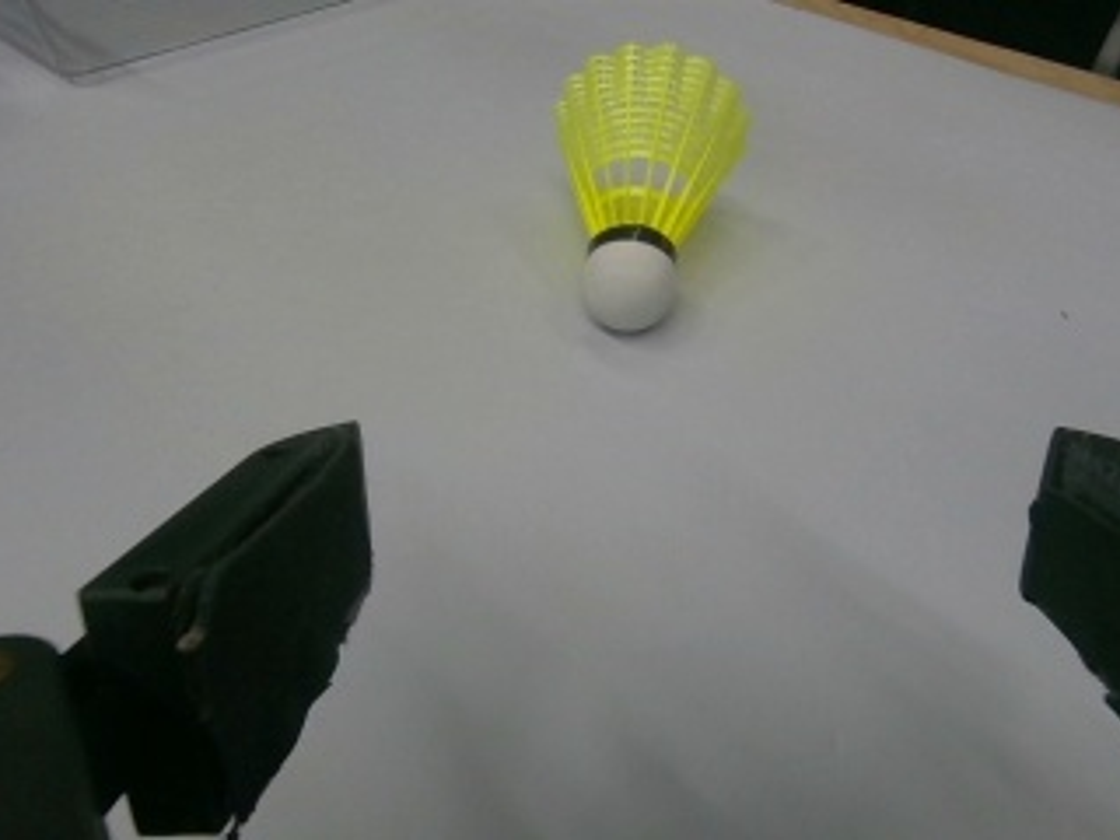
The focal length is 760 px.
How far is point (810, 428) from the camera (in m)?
0.202
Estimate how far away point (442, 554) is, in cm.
17.1
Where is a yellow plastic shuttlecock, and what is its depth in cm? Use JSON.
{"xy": [652, 113], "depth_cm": 22.5}
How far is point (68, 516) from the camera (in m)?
0.175
